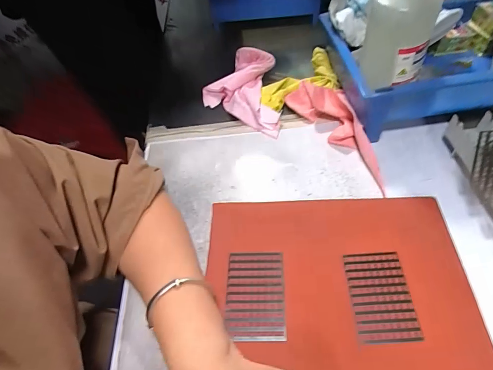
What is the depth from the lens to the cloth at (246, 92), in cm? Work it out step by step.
Edge pixels: (254, 47), (255, 129)
Actual size parallel to the image plane ~ 12.7 cm
Size in pixels = sqrt((255 - 254)**2 + (129 - 47)**2) = 82 px
Focal length ~ 320 px
Depth = focal length * actual size / size in pixels = 320 * 12.7 / 82 = 49.6 cm
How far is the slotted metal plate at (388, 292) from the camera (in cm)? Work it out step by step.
Edge pixels: (373, 252), (392, 342)
Actual size parallel to the image plane ~ 8.8 cm
Size in pixels = sqrt((392 - 373)**2 + (342 - 252)**2) = 92 px
Depth = focal length * actual size / size in pixels = 320 * 8.8 / 92 = 30.6 cm
